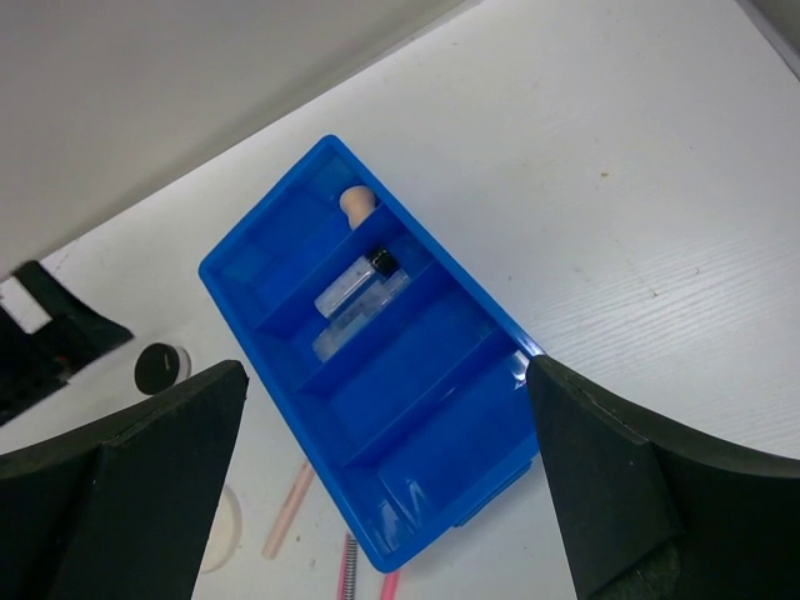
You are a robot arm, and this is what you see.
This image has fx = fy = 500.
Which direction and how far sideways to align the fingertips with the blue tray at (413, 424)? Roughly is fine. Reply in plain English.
Roughly 15mm to the right for the blue tray.
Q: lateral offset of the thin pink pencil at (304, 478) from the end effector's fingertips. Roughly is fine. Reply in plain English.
Something like 91mm to the left.
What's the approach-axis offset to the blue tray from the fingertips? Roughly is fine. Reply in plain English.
Roughly 118mm.
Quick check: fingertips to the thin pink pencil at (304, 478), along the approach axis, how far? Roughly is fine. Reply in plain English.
100mm or so.
